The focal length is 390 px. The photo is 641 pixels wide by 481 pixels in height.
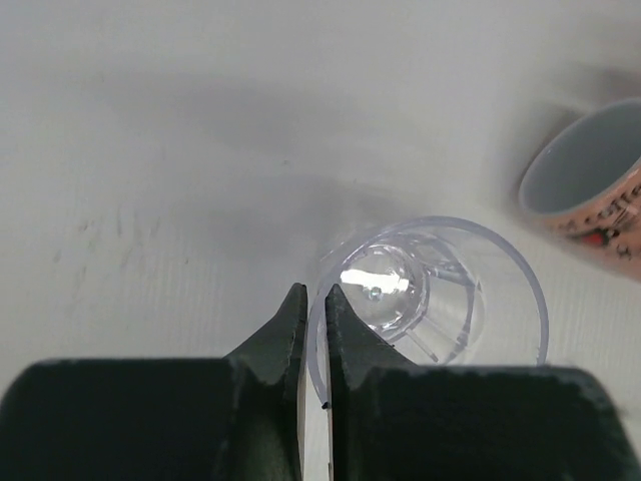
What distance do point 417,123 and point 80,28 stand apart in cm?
19.2

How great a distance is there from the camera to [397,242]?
21.5 centimetres

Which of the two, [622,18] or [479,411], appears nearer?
[479,411]

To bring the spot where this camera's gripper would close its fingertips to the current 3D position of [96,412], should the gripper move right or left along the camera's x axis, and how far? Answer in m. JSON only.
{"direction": "left", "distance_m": 0.019}

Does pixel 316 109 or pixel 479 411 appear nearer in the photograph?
pixel 479 411

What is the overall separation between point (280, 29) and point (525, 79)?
140 millimetres

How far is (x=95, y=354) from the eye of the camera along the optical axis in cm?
21.9

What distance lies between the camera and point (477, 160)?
0.727ft

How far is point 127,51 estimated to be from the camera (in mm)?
213

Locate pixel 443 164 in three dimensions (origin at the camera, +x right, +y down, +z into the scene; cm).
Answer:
(6.9, -4.5, 22.1)

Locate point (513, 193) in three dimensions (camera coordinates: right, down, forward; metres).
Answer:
(0.110, -0.029, 0.223)

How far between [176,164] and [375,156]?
4.34 inches

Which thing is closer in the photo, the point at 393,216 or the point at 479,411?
the point at 479,411

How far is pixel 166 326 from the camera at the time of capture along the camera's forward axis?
0.220m

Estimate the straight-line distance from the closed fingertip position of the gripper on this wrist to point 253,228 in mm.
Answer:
84

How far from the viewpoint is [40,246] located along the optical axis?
21.6 centimetres

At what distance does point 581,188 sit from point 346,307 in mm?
144

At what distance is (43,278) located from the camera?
217 millimetres

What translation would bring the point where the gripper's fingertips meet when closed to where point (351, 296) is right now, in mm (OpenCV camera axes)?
(16, 10, 64)

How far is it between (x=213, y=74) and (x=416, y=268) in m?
0.153

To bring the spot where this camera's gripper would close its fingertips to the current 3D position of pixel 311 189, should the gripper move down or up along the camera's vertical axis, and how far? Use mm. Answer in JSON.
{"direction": "up", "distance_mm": 48}

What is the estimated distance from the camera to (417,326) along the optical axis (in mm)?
222

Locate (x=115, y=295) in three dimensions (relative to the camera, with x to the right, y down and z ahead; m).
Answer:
(-0.115, 0.028, 0.218)

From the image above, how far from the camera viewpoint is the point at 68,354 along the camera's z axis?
8.61 inches

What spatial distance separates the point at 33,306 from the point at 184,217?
0.322 feet
